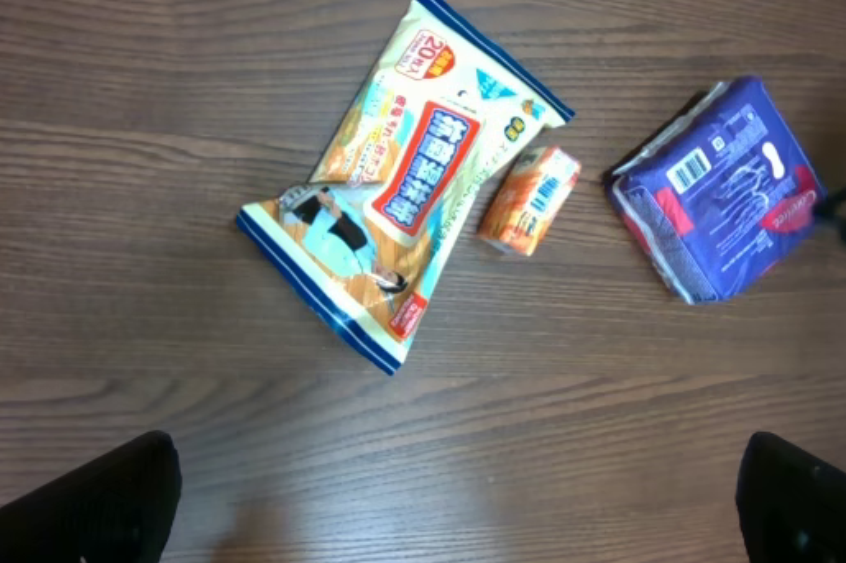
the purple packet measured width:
13.1 cm
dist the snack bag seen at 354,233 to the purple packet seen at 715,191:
25.6 cm
